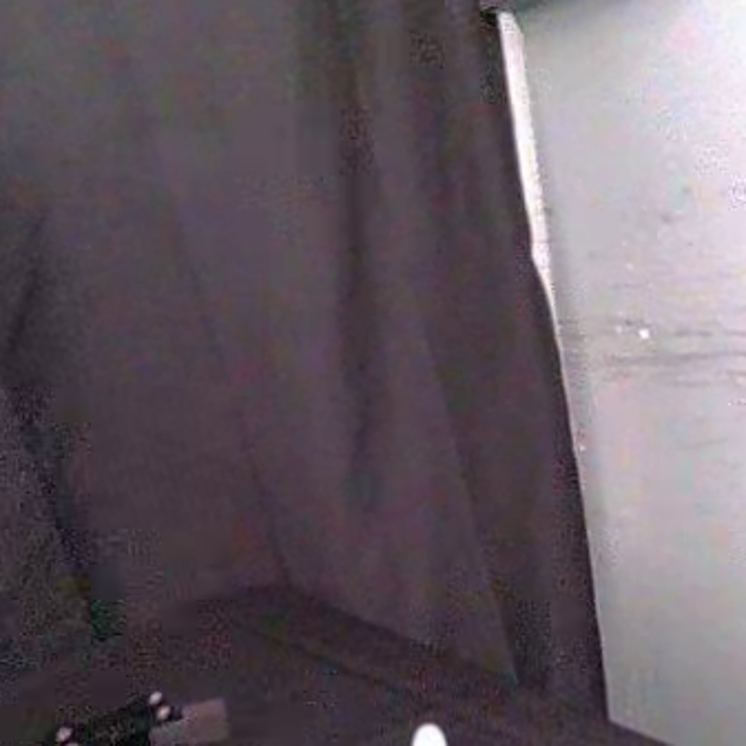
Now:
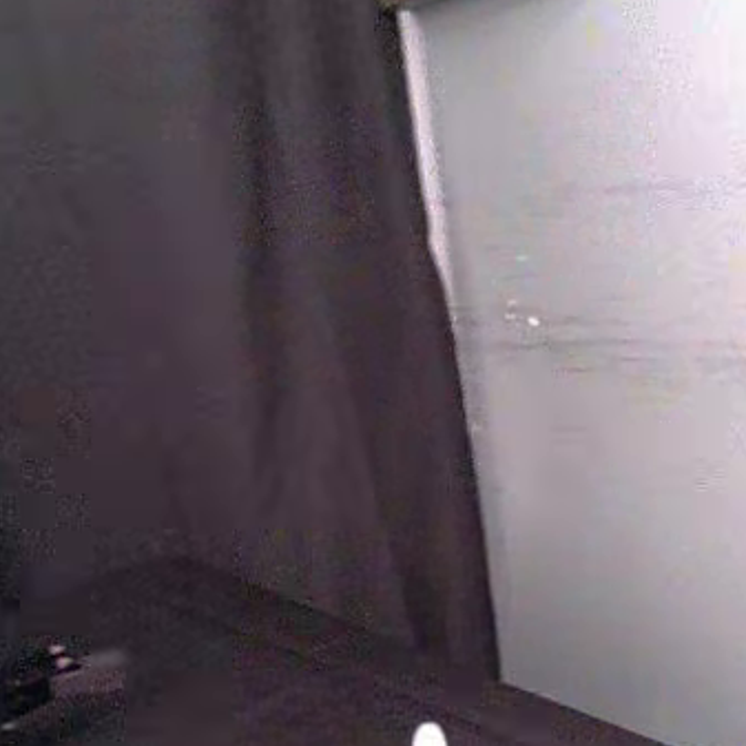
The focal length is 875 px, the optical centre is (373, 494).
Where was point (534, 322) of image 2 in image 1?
[645, 334]
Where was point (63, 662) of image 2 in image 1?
[161, 713]
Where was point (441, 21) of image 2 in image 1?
[541, 20]
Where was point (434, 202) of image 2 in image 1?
[536, 211]
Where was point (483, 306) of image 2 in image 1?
[589, 319]
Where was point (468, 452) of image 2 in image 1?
[572, 473]
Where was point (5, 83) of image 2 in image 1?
[102, 103]
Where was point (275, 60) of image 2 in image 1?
[371, 70]
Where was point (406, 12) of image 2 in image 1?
[505, 13]
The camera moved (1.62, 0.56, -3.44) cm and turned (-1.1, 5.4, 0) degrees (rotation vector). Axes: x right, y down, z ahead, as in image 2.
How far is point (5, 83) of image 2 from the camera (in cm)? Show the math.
Match in image 1: (102, 103)
Lens distortion: small
Corrected for the turn = (102, 103) rotated by (1.1, -5.4, 0) degrees = (6, 69)
Shift in y = 69 − 83 = -14 px
Pixels from centre = 69 − 494 = -425 px
Depth = (focal length × move down − pixels from centre × move ahead) ÷ shift = (875 × 0.56 − (-425) × (-3.44)) ÷ (-14) = (490 − 1462) ÷ (-14) = -972 ÷ (-14) = 69.4 cm
